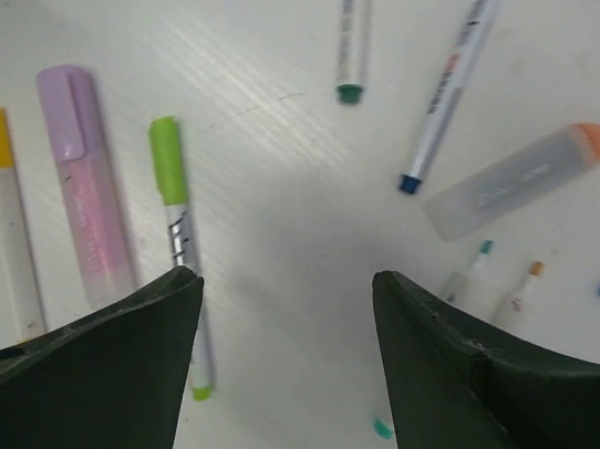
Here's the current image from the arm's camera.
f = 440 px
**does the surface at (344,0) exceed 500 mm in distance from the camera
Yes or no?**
No.

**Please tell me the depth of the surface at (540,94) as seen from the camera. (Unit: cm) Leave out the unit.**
21.1

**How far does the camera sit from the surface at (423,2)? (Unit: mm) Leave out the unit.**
206

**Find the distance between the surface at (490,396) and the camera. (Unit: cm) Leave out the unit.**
6.4

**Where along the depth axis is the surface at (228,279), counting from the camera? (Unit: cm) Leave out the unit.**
22.0

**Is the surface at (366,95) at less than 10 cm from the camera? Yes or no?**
No.

